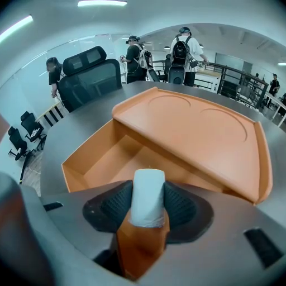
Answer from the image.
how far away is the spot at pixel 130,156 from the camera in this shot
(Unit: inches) Close to 7 inches.
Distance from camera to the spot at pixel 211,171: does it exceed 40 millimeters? yep
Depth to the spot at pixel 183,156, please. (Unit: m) Depth: 0.10 meters.
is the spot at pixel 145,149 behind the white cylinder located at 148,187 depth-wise yep
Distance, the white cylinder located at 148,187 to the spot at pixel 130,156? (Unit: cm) About 9 centimeters.
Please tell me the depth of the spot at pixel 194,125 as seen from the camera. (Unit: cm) 12 centimeters from the camera.
